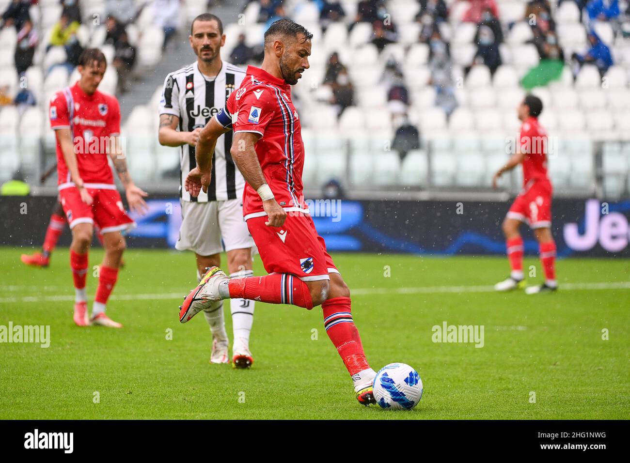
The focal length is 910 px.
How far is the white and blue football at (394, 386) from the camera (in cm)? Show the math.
Endpoints: (372, 387), (423, 386)
True size ≈ 26.0 cm
Size in pixels = √((423 - 372)² + (387 - 386)²) = 51 px
Distance = focal length · true size / size in pixels = 910 · 26.0 / 51 = 463.9 cm
